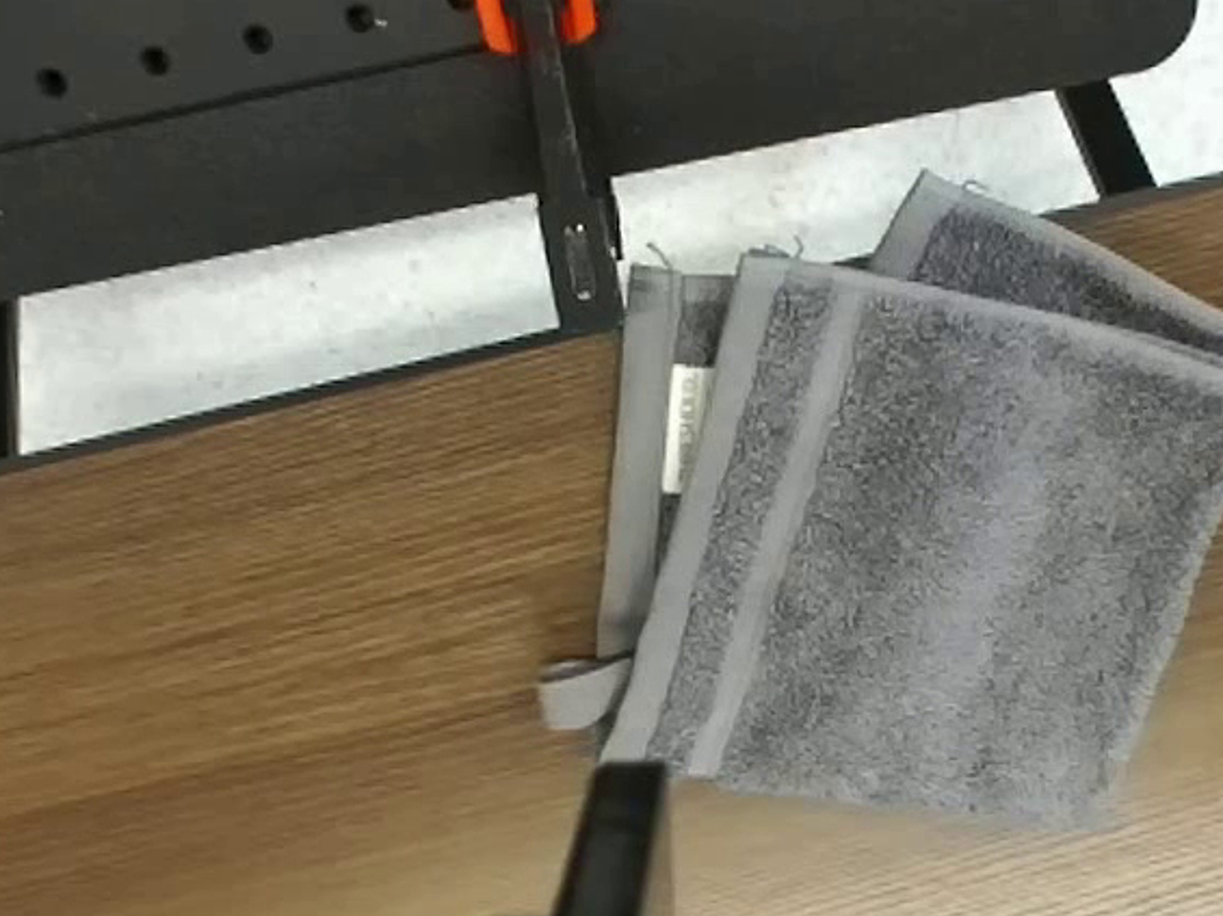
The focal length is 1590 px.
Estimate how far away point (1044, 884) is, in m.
0.56
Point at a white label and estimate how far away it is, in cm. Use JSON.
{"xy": [689, 388], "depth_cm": 45.4}
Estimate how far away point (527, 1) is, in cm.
38.0
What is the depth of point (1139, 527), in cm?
46.4
